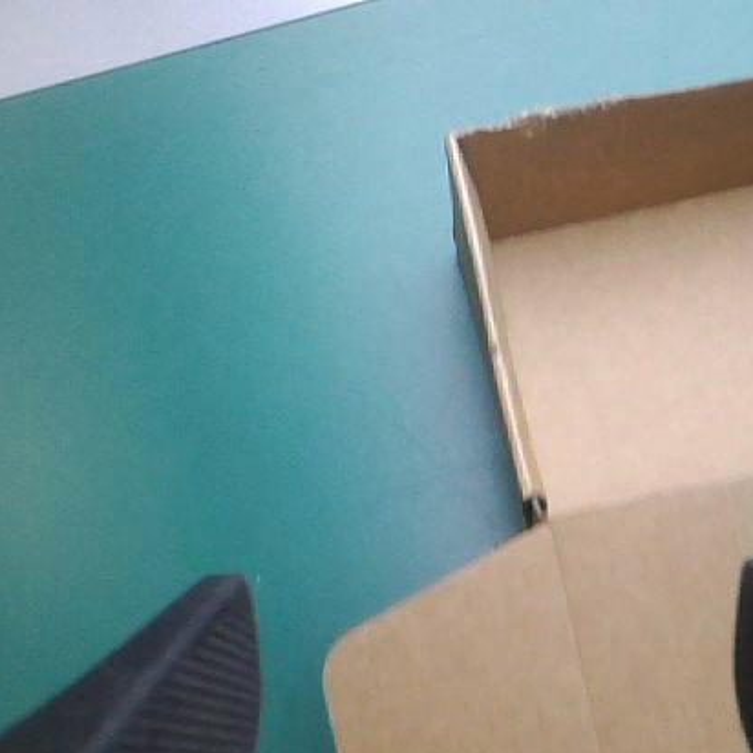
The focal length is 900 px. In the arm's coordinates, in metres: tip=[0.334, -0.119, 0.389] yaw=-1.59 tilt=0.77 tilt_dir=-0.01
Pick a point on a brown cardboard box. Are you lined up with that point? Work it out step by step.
Brown cardboard box: pixel (726, 388)
Going straight down, the gripper lands at: (502, 736)
Error right in the image ≈ 0.120 m
Error up in the image ≈ 0.164 m
Image right, in the arm's axes = (cos(yaw), sin(yaw)) = (cos(-1.59), sin(-1.59)) = (-0.019, -1.000)
Image up, in the arm's axes = (-sin(yaw), cos(yaw)) = (1.000, -0.019)
Move = error right × image right + error up × image up = 0.120 × (-0.019, -1.000) + 0.164 × (1.000, -0.019) = (0.162, -0.123) m
New position = tip + move = (0.334, -0.119) + (0.162, -0.123) = (0.496, -0.242) m
Distance to move = √(0.162² + (-0.123)²) = 0.203 m
Lined up (within 0.02 m)? 0.203 ≥ 0.02, so no
